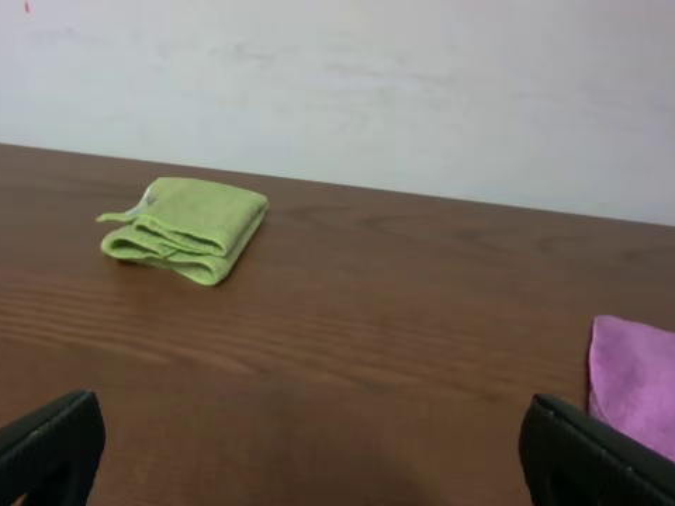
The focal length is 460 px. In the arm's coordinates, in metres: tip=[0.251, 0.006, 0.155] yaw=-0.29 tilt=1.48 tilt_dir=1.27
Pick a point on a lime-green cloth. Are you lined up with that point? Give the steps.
Lime-green cloth: pixel (194, 219)
Where the gripper would land if it went straight down: below the image
Offset right in the image: about -0.092 m
Offset up in the image: about 0.312 m
Image right, in the arm's axes = (cos(yaw), sin(yaw)) = (cos(-0.29), sin(-0.29)) = (0.958, -0.286)
Image up, in the arm's axes = (-sin(yaw), cos(yaw)) = (0.286, 0.958)
Move = offset right * image right + offset up * image up = -0.092 * (0.958, -0.286) + 0.312 * (0.286, 0.958) = (0.001, 0.325) m
New position = tip + move = (0.251, 0.006) + (0.001, 0.325) = (0.252, 0.331) m
Distance to move = sqrt(0.001^2 + 0.325^2) = 0.325 m
Lined up (within 0.02 m)? 0.325 >= 0.02, so no
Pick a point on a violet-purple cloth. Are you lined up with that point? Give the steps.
Violet-purple cloth: pixel (672, 385)
Where the gripper would land if it went straight down: below the image
Offset right in the image: about 0.303 m
Offset up in the image: about 0.182 m
Image right, in the arm's axes = (cos(yaw), sin(yaw)) = (cos(-0.29), sin(-0.29)) = (0.958, -0.286)
Image up, in the arm's axes = (-sin(yaw), cos(yaw)) = (0.286, 0.958)
Move = offset right * image right + offset up * image up = 0.303 * (0.958, -0.286) + 0.182 * (0.286, 0.958) = (0.342, 0.088) m
New position = tip + move = (0.251, 0.006) + (0.342, 0.088) = (0.593, 0.094) m
Distance to move = sqrt(0.342^2 + 0.088^2) = 0.353 m
Lined up (within 0.02 m)? 0.353 >= 0.02, so no
